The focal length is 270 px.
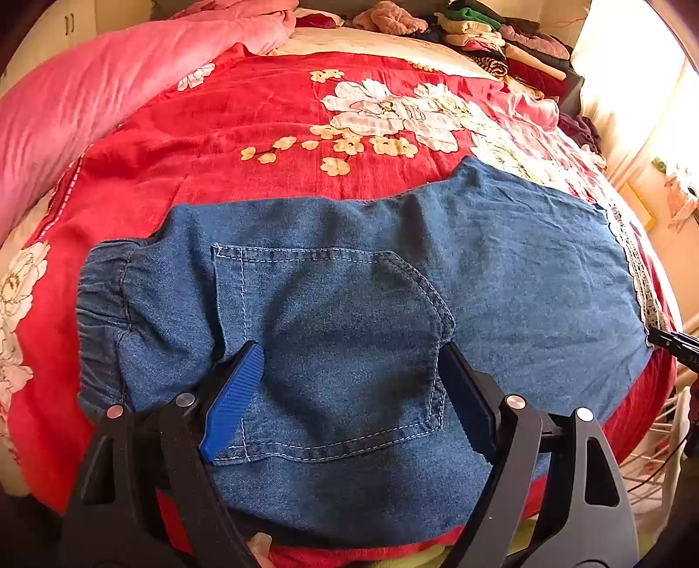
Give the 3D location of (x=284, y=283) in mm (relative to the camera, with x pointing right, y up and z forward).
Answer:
(-30, -2, 123)

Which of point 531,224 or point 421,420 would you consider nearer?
point 421,420

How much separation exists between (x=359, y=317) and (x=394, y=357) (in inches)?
0.97

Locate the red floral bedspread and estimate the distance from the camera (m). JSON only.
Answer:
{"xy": [184, 144], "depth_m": 0.200}

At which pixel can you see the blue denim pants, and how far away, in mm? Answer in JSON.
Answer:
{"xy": [524, 271], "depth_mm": 155}

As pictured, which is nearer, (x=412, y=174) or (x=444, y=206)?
(x=444, y=206)

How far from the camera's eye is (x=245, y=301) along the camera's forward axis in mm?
116

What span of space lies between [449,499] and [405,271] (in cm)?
11.6

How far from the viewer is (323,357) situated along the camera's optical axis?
11.5cm

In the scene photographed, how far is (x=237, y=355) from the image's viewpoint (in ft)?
0.310

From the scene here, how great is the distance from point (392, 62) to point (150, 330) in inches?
21.44

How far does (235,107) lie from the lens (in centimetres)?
22.5

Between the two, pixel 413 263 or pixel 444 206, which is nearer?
pixel 413 263

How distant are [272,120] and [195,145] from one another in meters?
0.080

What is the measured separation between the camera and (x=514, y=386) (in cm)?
11.8

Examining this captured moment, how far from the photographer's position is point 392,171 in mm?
202

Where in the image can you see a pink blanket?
(88, 88)

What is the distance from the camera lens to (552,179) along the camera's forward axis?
27.3 centimetres

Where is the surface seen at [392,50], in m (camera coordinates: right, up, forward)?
(0.155, 0.802, 0.680)

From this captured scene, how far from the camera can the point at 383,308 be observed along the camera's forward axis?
0.126 meters
